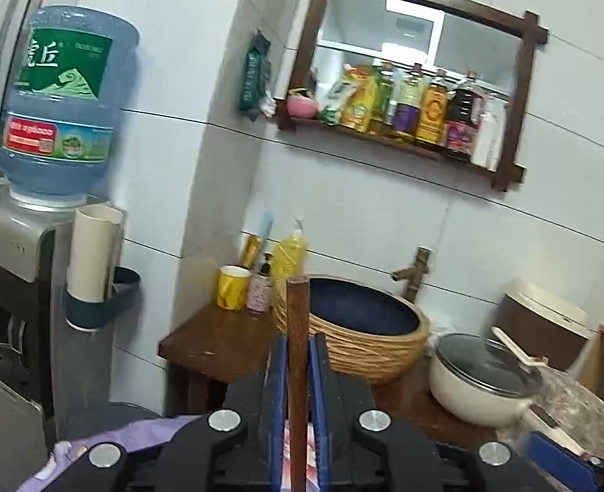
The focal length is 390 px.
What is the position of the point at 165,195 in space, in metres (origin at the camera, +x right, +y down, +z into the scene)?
(-0.302, -0.112, 0.823)

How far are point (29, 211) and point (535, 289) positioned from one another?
3.997 feet

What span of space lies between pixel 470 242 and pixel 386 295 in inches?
12.38

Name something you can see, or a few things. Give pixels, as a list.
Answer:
- single dark wooden chopstick [297,442]

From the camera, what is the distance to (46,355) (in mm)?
660

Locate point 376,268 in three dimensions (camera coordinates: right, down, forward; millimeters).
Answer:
(227, 70, 1178)

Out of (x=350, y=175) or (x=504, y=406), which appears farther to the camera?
(x=350, y=175)

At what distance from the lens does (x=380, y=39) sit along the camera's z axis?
105.9 cm

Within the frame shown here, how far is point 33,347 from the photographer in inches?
25.07

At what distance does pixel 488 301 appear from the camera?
1131 mm

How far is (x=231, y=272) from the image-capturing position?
3.567 ft

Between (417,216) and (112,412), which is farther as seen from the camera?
(417,216)

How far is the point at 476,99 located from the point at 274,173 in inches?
25.30

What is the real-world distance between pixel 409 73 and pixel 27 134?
0.964 m

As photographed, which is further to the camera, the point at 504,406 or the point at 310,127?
the point at 310,127

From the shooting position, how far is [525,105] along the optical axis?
3.196ft

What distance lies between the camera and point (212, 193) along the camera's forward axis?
91.9 centimetres

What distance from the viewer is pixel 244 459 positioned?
7.0 cm
